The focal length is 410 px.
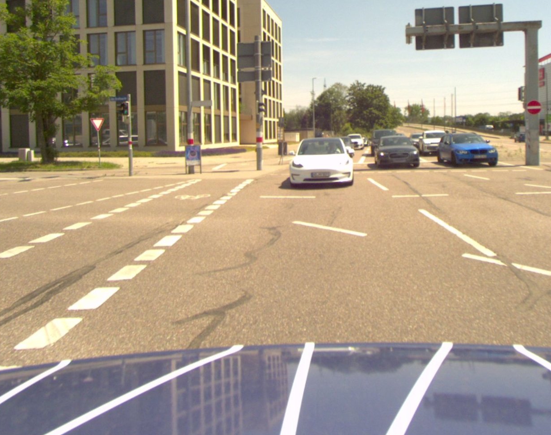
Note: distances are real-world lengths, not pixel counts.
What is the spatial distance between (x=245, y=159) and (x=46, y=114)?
13031mm

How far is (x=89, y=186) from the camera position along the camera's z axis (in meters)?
15.6

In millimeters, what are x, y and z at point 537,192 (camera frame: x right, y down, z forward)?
(6725, -606, 9936)

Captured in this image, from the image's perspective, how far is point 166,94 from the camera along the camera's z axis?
3468 centimetres

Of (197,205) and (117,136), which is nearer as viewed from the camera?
(197,205)

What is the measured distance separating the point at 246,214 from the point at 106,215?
128 inches

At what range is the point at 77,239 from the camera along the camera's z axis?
23.9 feet

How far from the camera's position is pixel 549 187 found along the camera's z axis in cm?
1063

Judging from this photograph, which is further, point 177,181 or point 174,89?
point 174,89

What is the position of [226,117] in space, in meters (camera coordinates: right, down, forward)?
(-5.62, -11.55, 46.40)

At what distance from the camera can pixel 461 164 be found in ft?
53.7

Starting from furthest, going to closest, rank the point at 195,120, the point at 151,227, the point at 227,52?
the point at 227,52, the point at 195,120, the point at 151,227

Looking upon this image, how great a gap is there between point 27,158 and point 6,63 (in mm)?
8781

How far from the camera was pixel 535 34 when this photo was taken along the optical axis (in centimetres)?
1426

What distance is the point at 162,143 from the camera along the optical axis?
1424 inches

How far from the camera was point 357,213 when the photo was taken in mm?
8401

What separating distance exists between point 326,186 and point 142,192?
585 centimetres

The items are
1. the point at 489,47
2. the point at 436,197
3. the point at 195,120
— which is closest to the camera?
the point at 436,197

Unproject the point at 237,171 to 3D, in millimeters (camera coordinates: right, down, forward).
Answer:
(-1781, -2251, 19853)

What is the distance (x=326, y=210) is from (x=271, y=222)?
159 cm

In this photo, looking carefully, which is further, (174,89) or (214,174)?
(174,89)

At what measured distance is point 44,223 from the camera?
8.83 meters

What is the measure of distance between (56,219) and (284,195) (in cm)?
529
